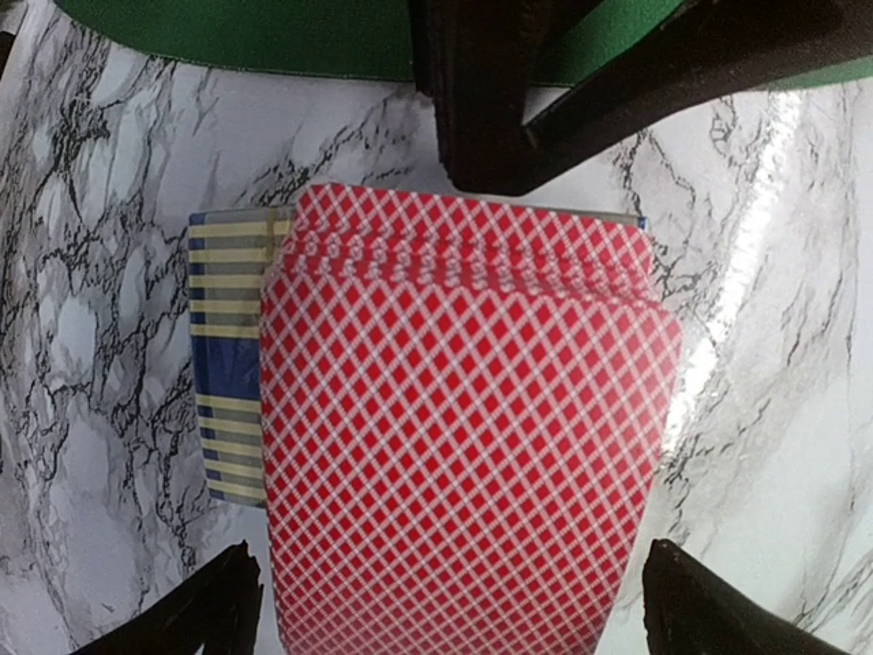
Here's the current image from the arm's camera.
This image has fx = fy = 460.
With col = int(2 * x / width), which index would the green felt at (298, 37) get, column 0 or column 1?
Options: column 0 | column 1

column 0

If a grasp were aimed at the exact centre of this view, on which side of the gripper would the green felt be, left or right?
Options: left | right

left

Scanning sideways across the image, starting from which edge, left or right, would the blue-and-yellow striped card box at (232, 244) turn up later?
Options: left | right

right

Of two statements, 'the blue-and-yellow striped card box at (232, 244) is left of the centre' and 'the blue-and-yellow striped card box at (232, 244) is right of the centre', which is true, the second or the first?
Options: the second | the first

the first

